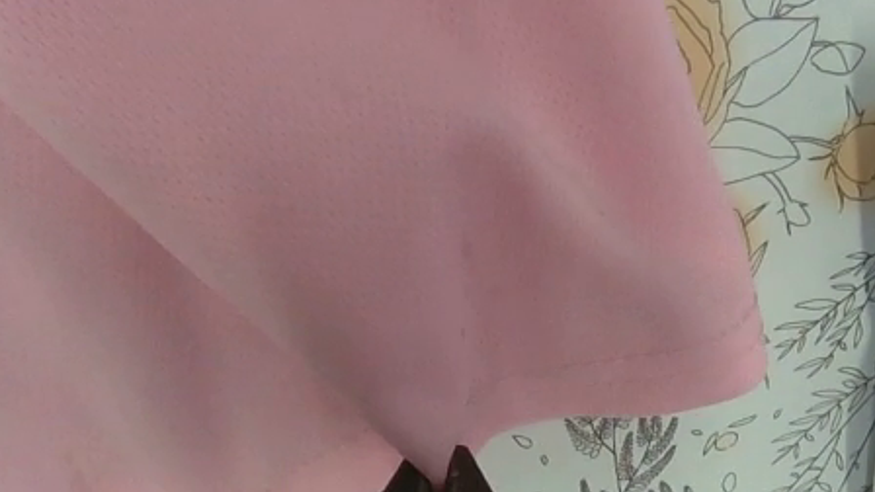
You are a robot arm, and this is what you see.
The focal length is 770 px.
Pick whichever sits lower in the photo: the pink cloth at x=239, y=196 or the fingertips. the fingertips
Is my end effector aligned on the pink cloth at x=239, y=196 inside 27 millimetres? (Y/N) N
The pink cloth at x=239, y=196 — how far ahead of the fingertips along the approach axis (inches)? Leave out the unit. 0.8
